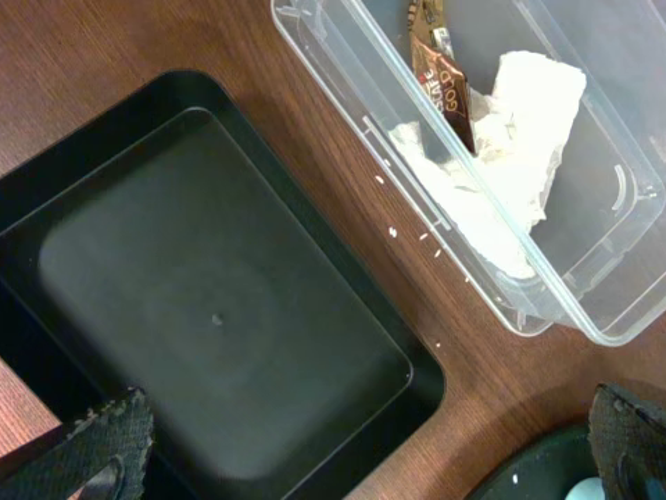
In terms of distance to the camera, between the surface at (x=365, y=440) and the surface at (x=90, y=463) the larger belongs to the surface at (x=365, y=440).
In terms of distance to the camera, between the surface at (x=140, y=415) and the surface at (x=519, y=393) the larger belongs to the surface at (x=519, y=393).
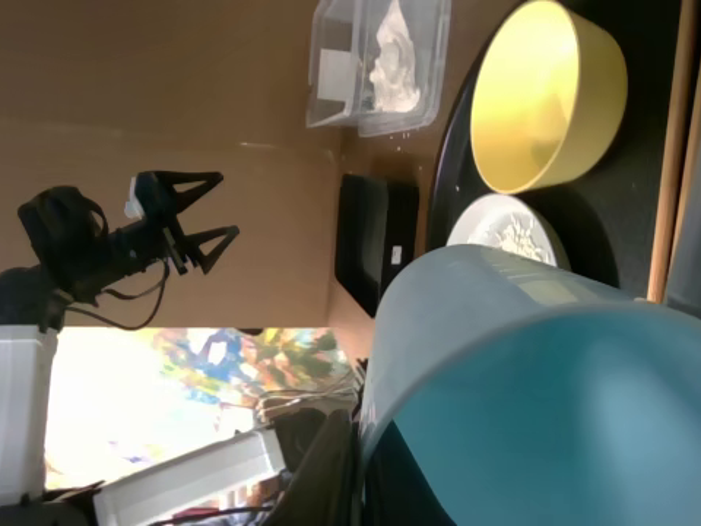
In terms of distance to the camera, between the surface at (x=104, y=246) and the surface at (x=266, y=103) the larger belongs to the surface at (x=266, y=103).
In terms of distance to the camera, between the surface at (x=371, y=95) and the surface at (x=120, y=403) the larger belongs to the surface at (x=120, y=403).
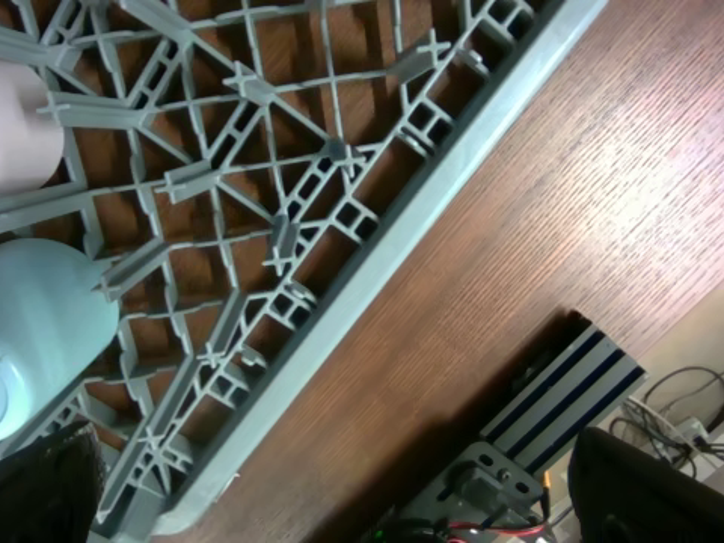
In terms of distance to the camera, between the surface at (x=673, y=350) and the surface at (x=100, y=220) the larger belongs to the surface at (x=673, y=350).
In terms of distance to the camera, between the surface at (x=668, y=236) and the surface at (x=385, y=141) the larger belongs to the surface at (x=668, y=236).
